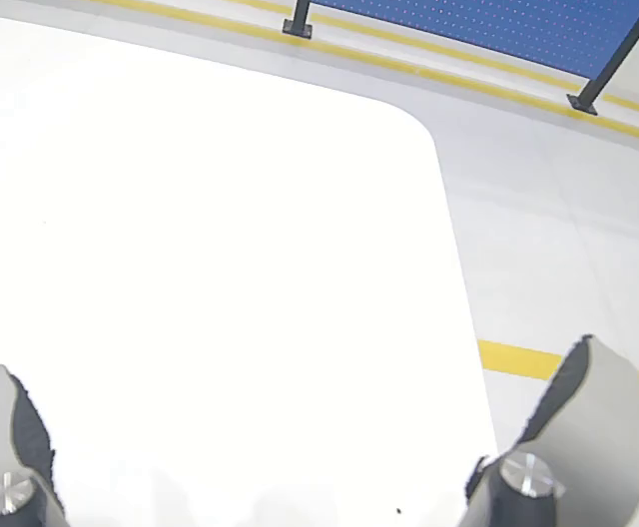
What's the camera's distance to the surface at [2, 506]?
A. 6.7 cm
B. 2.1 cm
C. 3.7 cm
A. 6.7 cm
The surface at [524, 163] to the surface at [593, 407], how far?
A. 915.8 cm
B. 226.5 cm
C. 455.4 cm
B. 226.5 cm
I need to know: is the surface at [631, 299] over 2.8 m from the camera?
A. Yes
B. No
B. No
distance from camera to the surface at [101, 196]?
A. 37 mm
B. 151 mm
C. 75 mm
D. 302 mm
D. 302 mm
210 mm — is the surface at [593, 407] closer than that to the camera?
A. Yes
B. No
A. Yes
